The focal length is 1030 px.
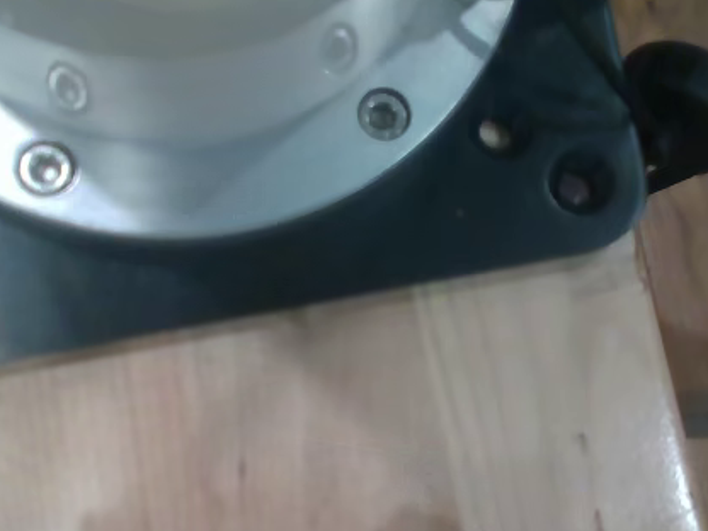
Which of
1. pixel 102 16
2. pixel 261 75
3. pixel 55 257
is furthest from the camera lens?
pixel 55 257

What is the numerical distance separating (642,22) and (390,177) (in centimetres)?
89.7

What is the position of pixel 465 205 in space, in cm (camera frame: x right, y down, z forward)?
(1.9, -1.0, 17.9)

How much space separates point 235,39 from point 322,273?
0.05 metres

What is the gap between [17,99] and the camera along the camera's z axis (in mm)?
160

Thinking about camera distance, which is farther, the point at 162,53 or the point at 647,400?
the point at 647,400

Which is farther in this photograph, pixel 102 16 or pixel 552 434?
pixel 552 434

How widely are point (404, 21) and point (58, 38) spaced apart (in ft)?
0.19

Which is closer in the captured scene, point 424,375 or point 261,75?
point 261,75

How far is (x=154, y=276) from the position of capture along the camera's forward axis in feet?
0.56

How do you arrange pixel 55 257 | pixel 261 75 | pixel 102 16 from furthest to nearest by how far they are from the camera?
pixel 55 257 → pixel 261 75 → pixel 102 16

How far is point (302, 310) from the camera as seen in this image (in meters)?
0.18

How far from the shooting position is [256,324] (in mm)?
177

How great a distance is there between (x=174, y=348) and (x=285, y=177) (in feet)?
0.12

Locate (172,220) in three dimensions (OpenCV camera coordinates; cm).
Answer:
(-2.8, -0.7, 16.4)

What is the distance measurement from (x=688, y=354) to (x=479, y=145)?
79.8cm

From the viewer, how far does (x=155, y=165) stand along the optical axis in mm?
164

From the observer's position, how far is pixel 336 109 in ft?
0.55

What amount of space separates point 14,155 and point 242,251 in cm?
3.8

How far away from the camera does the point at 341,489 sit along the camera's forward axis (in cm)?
17.4

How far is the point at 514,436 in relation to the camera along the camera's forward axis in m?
0.18

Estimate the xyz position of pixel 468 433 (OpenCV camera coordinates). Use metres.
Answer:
(0.020, 0.029, 0.177)

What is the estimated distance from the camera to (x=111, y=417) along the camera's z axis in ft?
0.57
